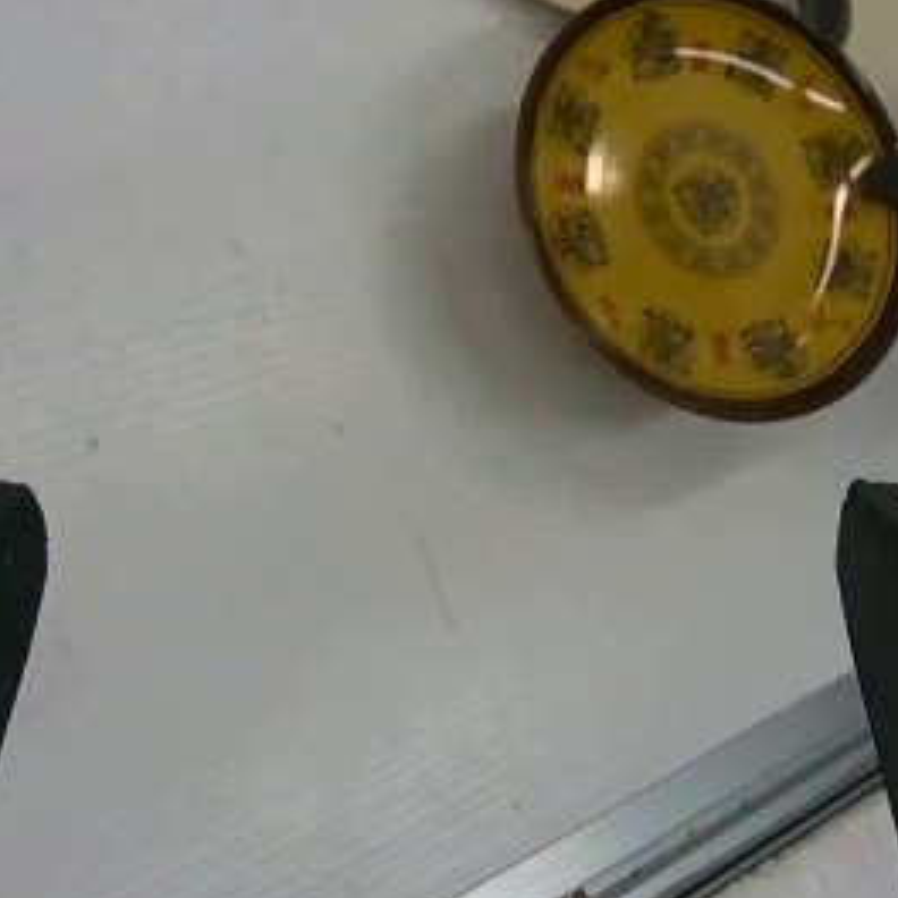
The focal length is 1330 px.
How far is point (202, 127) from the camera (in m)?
0.42
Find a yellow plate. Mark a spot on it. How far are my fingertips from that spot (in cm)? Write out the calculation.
Where the fingertips would meet: pixel (436, 512), depth ≈ 14.9 cm
Yellow plate: pixel (695, 134), depth ≈ 45.4 cm
Forward = object depth - fingertip depth = 45.4 - 14.9 = 30.5 cm
Right of the fingertips ≈ 7.6 cm
Down from the fingertips ≈ -9.5 cm
Distance = sqrt(forward^2 + right^2 + down^2) = sqrt(30.5^2 + 7.6^2 + (-9.5)^2) = 32.8 cm
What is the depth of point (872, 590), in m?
0.14
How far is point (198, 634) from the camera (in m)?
0.38
